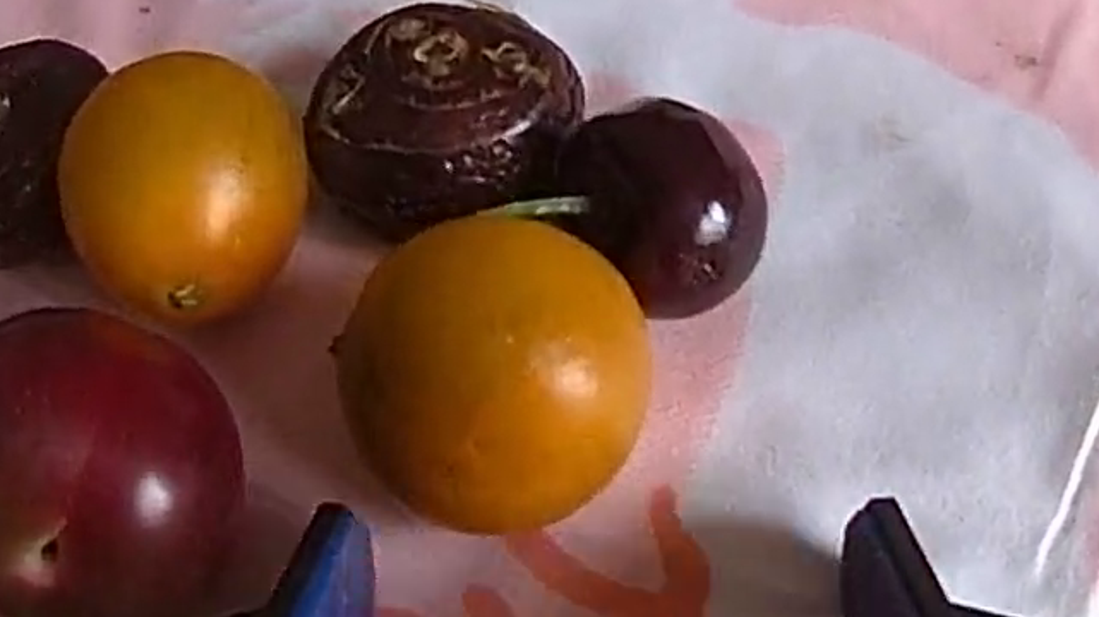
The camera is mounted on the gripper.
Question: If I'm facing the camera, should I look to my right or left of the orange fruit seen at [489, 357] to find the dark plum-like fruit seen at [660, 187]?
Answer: Left.

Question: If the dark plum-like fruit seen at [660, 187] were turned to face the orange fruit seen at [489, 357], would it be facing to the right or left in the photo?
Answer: Left.

